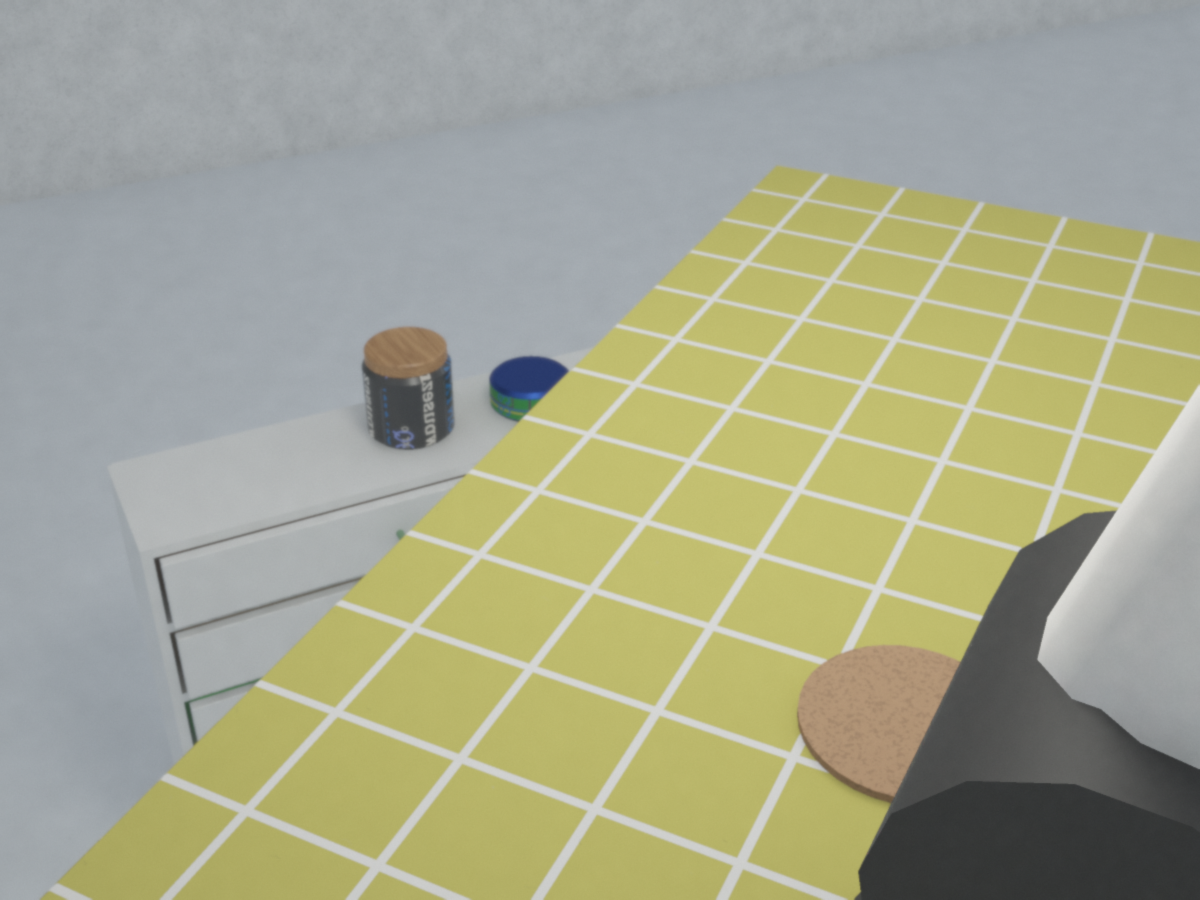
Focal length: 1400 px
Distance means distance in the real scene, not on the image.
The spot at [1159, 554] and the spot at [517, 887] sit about two hundred seventy-nine millimetres from each other.
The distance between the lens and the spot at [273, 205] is two thousand nine hundred eighty-three millimetres.
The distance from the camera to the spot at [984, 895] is three hundred twenty-six millimetres.
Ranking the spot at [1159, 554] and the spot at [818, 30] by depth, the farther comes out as the spot at [818, 30].
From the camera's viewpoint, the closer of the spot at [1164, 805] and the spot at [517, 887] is the spot at [1164, 805].
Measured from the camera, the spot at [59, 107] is two thousand nine hundred twenty-eight millimetres away.
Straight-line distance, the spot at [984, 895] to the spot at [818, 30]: three thousand six hundred twenty-seven millimetres.
